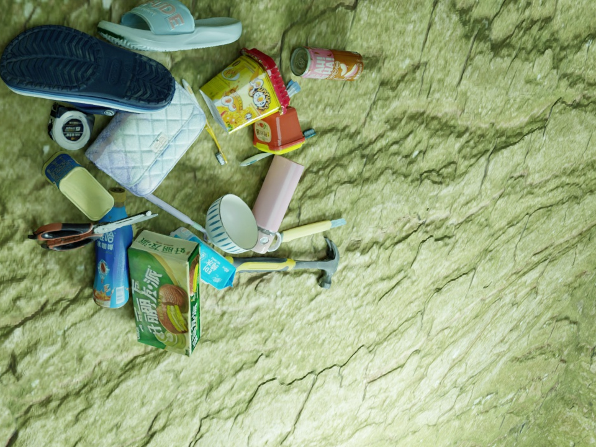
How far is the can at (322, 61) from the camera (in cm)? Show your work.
Edge pixels: (290, 60), (363, 68)
Real span across the line of sight ≈ 14.3 cm
Span in pixels = √((363 - 290)² + (68 - 60)²) = 73 px
Focal length ≈ 570 px
Depth = focal length × real span / span in pixels = 570 × 14.3 / 73 = 111.7 cm
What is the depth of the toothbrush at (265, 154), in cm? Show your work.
Edge pixels: (239, 165), (315, 130)
Real span across the line of sight ≈ 16.7 cm
Span in pixels = √((315 - 239)² + (165 - 130)²) = 84 px
Depth = focal length × real span / span in pixels = 570 × 16.7 / 84 = 113.3 cm
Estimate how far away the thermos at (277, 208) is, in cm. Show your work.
Edge pixels: (288, 159), (256, 253)
Real span across the line of sight ≈ 20.3 cm
Span in pixels = √((288 - 256)² + (253 - 159)²) = 99 px
Depth = focal length × real span / span in pixels = 570 × 20.3 / 99 = 116.9 cm
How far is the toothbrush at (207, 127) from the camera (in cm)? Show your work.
Edge pixels: (182, 79), (224, 164)
Real span across the line of sight ≈ 17.3 cm
Span in pixels = √((224 - 182)² + (164 - 79)²) = 95 px
Depth = focal length × real span / span in pixels = 570 × 17.3 / 95 = 103.8 cm
